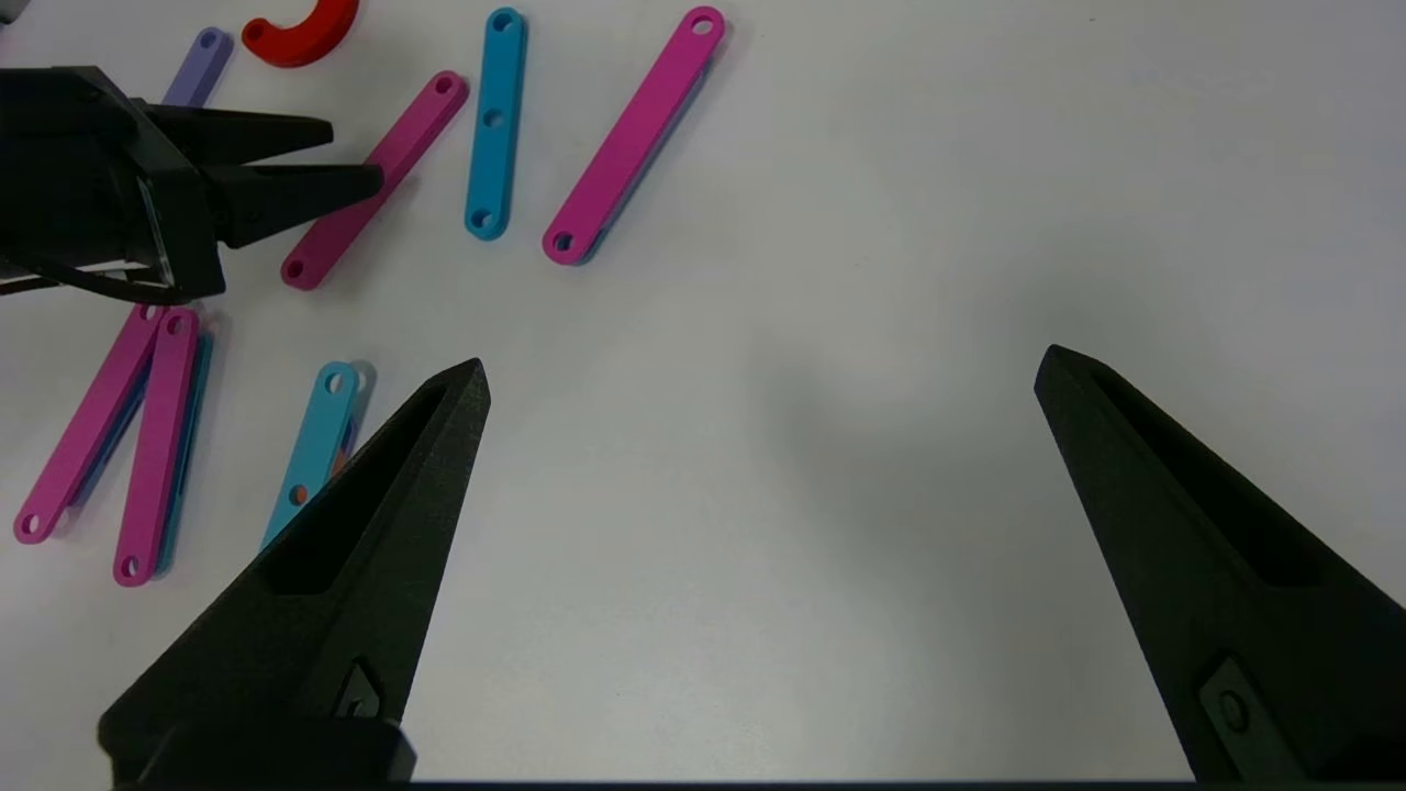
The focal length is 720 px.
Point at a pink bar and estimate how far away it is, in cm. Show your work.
Position in the image: (330, 237)
Opposite edges: (291, 285), (459, 77)
Size in pixels = √((459 − 291)² + (285 − 77)²) = 267 px
Physical size ≈ 12.7 cm
Depth = focal length × physical size / size in pixels = 720 × 12.7 / 267 = 34.2 cm
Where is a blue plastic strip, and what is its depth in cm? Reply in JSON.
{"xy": [500, 78], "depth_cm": 33.4}
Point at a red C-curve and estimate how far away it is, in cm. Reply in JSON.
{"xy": [294, 45], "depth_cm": 37.0}
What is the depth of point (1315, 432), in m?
0.24
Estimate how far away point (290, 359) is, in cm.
33.4
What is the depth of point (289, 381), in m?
0.33
